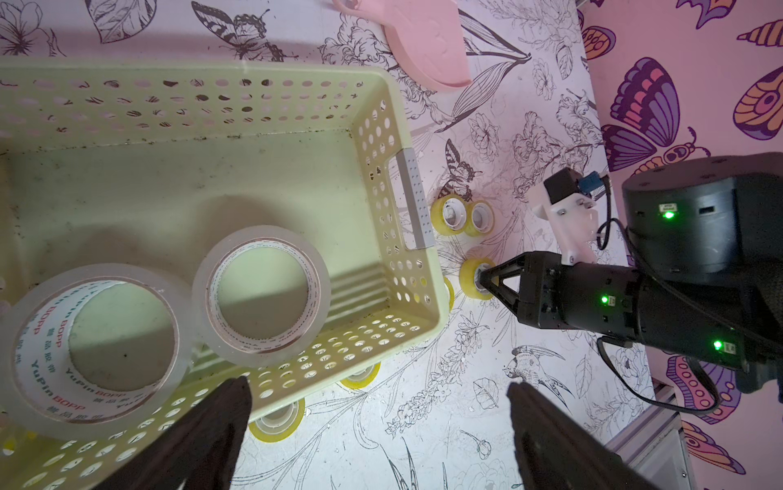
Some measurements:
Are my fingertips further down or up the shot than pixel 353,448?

up

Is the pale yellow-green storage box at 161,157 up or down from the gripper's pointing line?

up

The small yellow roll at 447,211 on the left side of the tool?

no

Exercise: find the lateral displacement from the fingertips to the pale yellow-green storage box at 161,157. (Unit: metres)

0.181m to the left

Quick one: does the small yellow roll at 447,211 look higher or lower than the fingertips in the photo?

higher

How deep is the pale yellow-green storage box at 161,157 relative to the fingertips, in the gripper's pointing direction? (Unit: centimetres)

~17.0cm

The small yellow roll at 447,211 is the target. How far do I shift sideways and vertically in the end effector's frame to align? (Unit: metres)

0.085m to the right and 0.038m down

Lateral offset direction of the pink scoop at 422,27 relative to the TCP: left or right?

right

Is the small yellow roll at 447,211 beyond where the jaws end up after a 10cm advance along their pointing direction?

yes

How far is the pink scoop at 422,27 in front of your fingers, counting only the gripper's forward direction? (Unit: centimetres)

~36.7cm

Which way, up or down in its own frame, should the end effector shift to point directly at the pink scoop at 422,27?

up

